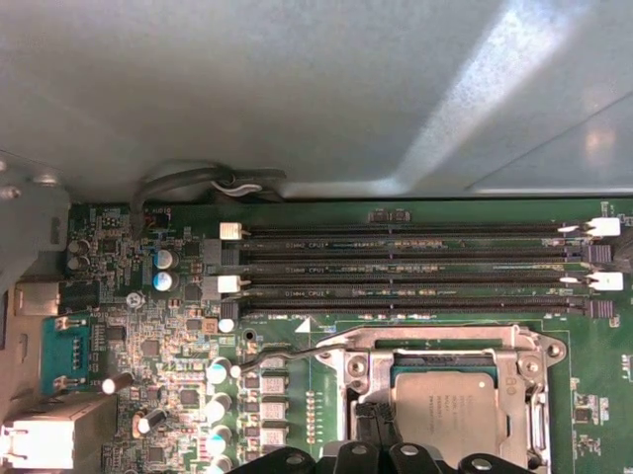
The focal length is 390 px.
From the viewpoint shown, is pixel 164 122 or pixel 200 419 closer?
pixel 164 122

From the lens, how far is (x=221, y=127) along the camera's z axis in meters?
0.095

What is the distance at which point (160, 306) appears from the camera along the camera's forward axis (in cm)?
16.8

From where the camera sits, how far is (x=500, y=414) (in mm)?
153

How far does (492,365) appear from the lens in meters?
0.155

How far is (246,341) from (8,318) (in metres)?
0.088

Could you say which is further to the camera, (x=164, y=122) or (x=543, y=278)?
(x=543, y=278)

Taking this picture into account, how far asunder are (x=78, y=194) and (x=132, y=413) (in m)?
0.095

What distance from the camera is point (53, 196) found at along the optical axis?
128 mm

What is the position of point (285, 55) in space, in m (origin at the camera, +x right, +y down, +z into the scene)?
(-0.005, -0.030, 0.063)

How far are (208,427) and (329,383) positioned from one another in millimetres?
55

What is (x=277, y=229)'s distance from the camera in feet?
0.546

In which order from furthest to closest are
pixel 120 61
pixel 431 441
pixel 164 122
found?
1. pixel 431 441
2. pixel 164 122
3. pixel 120 61

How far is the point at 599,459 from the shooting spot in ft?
0.516

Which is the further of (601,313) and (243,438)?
(243,438)

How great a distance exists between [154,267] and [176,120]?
0.307 feet

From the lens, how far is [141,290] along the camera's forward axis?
0.554 ft

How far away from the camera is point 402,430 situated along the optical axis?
0.152 m

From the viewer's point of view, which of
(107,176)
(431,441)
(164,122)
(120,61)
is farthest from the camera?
(431,441)

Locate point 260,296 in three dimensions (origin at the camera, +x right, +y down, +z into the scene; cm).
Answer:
(-2.4, 2.3, 16.5)

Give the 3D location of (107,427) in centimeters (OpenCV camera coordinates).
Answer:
(-8.6, 7.6, 15.9)

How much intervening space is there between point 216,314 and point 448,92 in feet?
0.425

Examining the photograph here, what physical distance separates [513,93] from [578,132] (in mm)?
30
